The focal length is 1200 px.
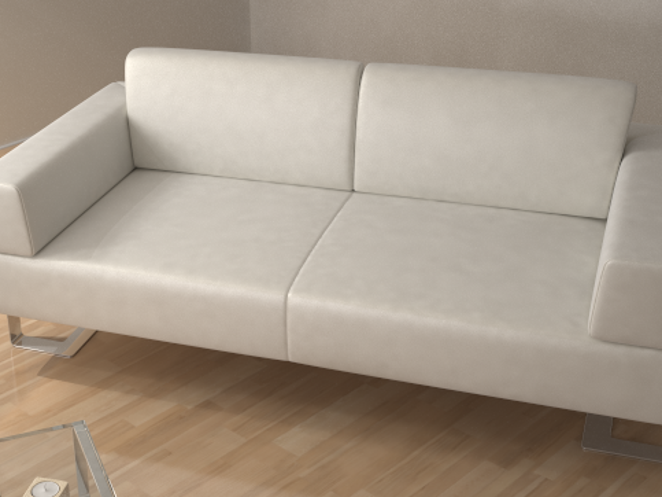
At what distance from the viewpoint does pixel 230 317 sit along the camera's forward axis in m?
2.99

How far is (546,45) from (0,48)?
2.17 m

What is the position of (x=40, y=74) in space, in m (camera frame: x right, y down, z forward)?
(-1.22, -0.72, 4.90)

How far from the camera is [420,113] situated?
3.32 meters

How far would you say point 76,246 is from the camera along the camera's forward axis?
3136 millimetres

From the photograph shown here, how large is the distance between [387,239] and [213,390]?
616 mm

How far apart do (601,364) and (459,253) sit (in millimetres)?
474

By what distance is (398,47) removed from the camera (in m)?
5.21

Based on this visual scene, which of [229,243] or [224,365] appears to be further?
[224,365]

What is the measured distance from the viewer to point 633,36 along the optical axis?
4.47 meters

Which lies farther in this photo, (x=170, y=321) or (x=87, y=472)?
(x=170, y=321)

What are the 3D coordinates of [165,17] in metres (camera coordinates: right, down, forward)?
(-0.75, -1.04, 5.34)

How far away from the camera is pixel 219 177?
11.6 feet

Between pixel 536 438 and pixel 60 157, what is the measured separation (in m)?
1.42

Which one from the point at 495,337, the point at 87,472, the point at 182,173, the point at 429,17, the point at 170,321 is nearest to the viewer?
the point at 87,472

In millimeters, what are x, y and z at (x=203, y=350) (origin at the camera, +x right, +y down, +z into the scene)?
(-362, 287, 3422)

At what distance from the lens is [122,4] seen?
513 cm

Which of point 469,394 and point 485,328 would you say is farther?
point 469,394

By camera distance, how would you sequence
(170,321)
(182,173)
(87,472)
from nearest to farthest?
(87,472), (170,321), (182,173)

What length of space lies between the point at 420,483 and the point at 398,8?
2737mm

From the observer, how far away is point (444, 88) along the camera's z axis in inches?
130

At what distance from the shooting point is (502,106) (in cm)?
326

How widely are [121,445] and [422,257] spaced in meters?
0.88
